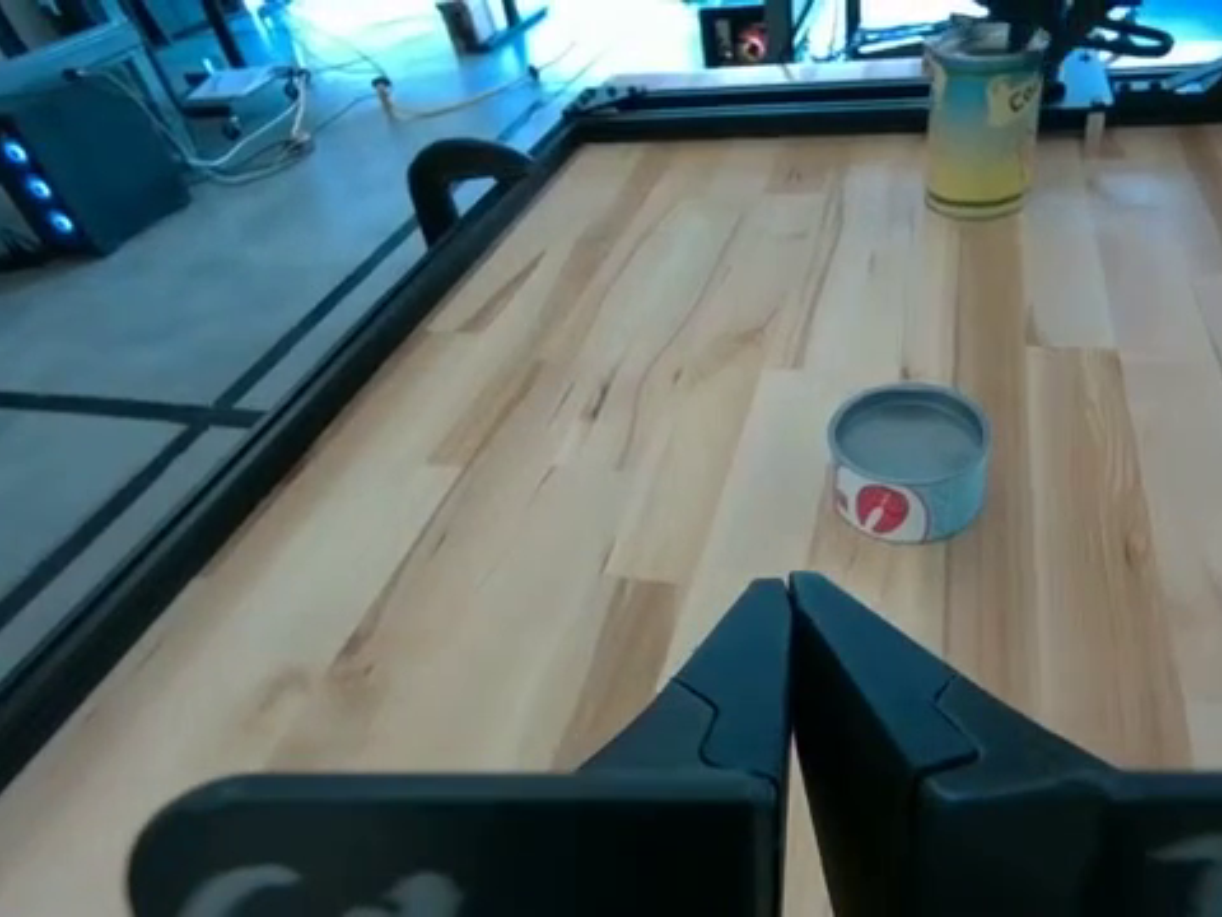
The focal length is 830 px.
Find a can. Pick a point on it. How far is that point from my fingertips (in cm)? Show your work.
Where the fingertips would meet: at (782, 611), depth ≈ 11.0 cm
Can: at (910, 434), depth ≈ 34.5 cm
Forward = object depth − fingertip depth = 34.5 − 11.0 = 23.5 cm
Right of the fingertips ≈ 7.5 cm
Down from the fingertips ≈ -3.3 cm
Total distance = √(forward² + right² + down²) = √(23.5² + 7.5² + (-3.3)²) = 24.9 cm
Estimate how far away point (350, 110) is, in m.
3.683
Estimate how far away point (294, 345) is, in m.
2.201
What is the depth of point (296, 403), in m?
0.440
